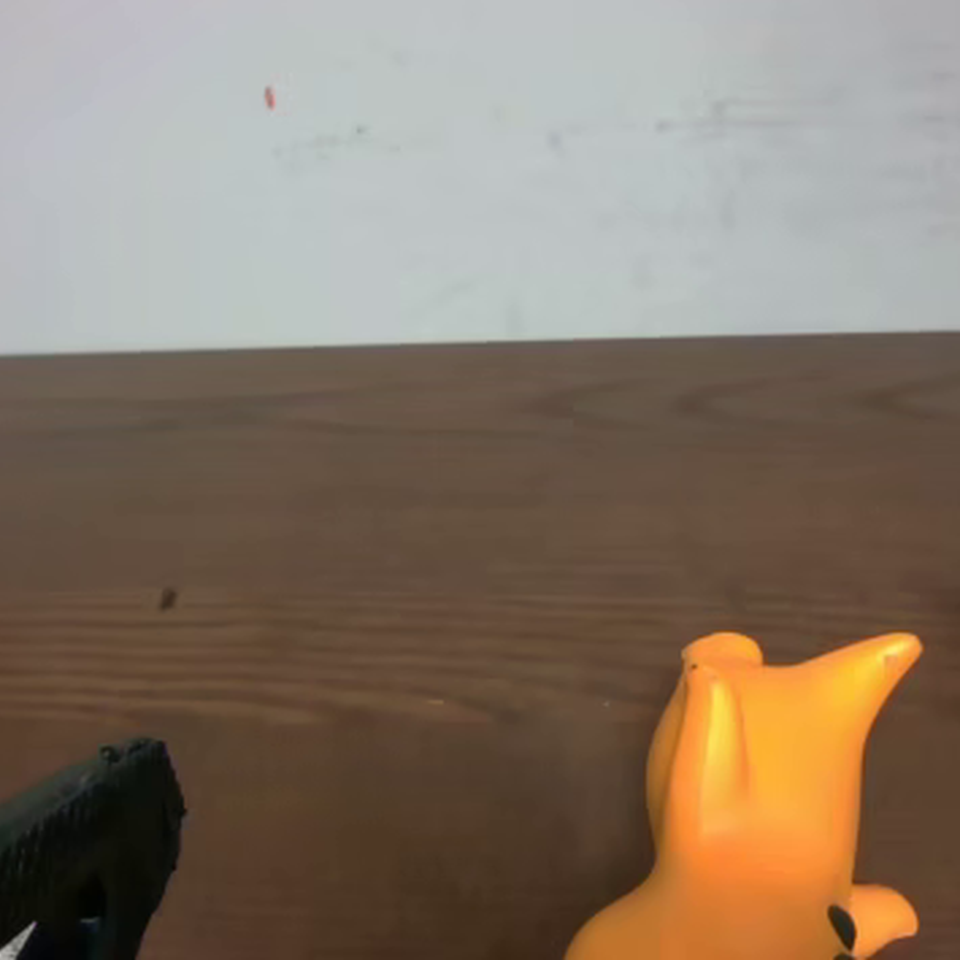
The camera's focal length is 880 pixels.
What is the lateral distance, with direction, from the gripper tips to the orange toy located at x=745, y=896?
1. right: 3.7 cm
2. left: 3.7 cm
1
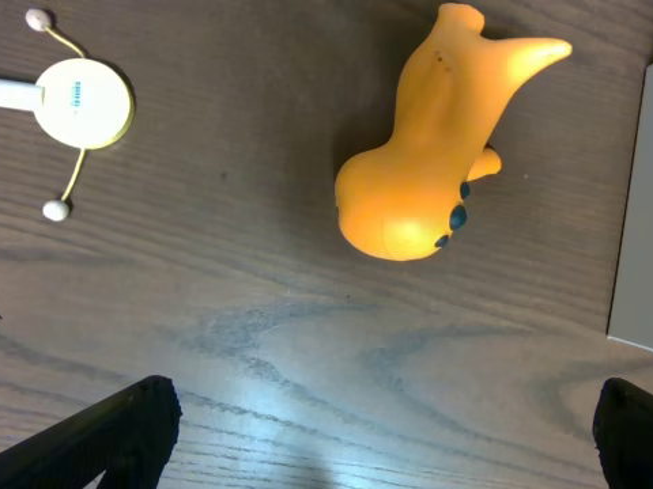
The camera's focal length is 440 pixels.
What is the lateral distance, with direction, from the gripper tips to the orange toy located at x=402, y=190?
Right: 1.1 cm
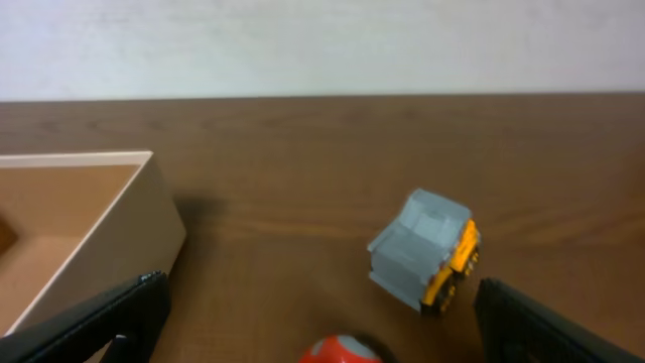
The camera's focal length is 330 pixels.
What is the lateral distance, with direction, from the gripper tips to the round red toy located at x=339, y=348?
Right: 1.1 cm
